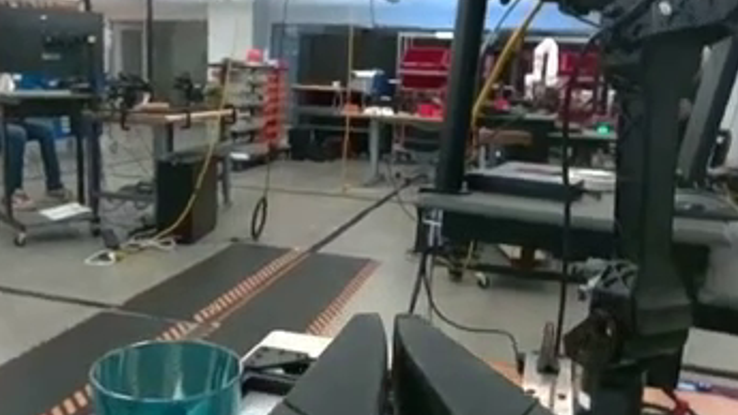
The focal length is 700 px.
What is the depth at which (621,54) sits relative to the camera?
24.18 inches

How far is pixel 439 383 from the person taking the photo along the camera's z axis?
0.262 feet

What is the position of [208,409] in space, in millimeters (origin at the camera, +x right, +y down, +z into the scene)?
(-102, 128, 429)

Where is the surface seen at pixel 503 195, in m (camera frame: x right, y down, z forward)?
(0.251, -0.022, 1.330)

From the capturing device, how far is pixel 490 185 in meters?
1.352

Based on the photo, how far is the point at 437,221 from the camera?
1.274 m

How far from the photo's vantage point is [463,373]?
3.26 inches

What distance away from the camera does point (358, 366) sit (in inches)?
3.30

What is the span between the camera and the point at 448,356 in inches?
3.42

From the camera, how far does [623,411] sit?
2.153ft

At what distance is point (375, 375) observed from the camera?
8.2 centimetres

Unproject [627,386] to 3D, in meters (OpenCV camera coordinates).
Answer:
(0.238, 0.165, 0.650)

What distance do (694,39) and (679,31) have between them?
0.024 metres
